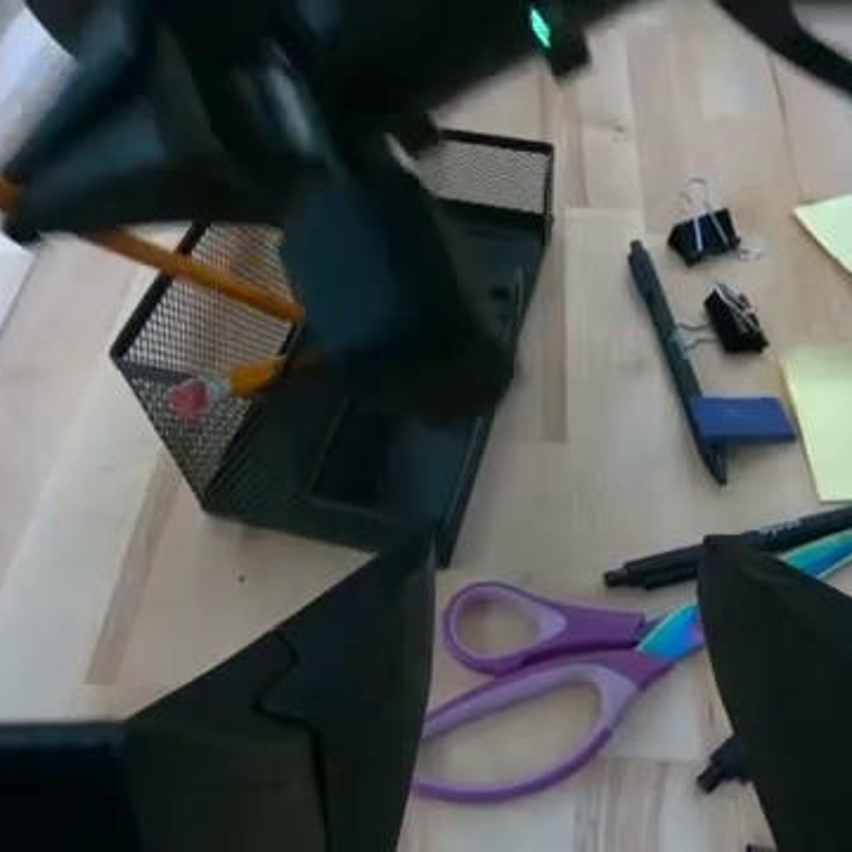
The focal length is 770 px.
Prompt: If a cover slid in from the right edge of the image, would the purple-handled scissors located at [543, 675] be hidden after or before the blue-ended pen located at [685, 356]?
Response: After

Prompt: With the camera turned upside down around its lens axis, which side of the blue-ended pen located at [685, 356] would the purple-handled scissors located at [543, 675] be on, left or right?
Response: Right

